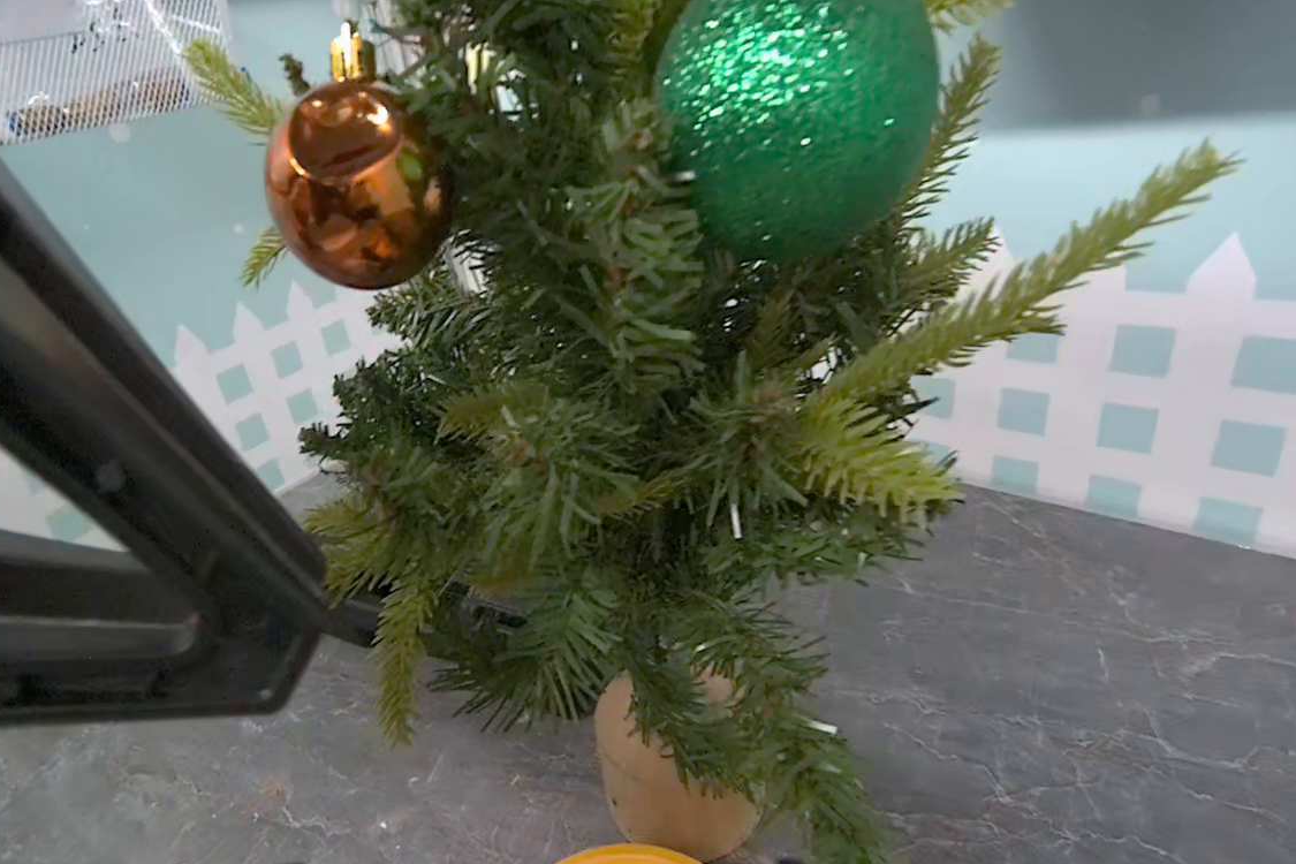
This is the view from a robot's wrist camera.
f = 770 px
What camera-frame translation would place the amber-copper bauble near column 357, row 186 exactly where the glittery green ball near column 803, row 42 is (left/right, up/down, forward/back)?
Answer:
9.4 centimeters right, then 1.2 centimeters up, then 3.7 centimeters back.
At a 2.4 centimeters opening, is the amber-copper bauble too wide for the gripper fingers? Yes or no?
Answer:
Yes.
